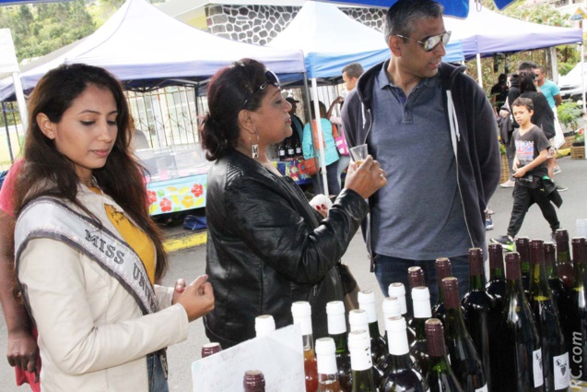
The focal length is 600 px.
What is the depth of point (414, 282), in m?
1.51
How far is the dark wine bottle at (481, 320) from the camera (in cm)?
162.4
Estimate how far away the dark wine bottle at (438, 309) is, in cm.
158.5
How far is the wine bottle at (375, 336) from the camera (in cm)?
147.9
